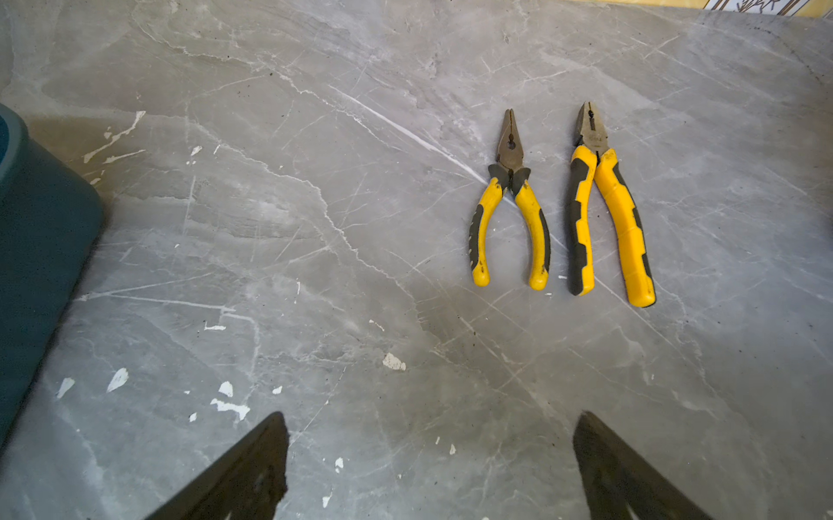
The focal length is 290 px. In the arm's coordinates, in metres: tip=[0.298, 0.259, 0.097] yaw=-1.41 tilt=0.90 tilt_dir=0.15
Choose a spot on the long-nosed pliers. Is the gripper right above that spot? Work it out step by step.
Long-nosed pliers: pixel (507, 172)
Where the gripper would land: (425, 418)
Gap right in the picture ≈ 0.066 m
Gap up in the picture ≈ 0.168 m
Picture right, in the arm's axes = (cos(yaw), sin(yaw)) = (cos(-1.41), sin(-1.41)) = (0.160, -0.987)
Picture up, in the arm's axes = (-sin(yaw), cos(yaw)) = (0.987, 0.160)
Move = gap right × picture right + gap up × picture up = 0.066 × (0.160, -0.987) + 0.168 × (0.987, 0.160) = (0.176, -0.038) m
New position = tip + move = (0.298, 0.259) + (0.176, -0.038) = (0.474, 0.221) m
Distance to move = √(0.176² + (-0.038)²) = 0.180 m
Lined up (within 0.02 m)? 0.180 ≥ 0.02, so no
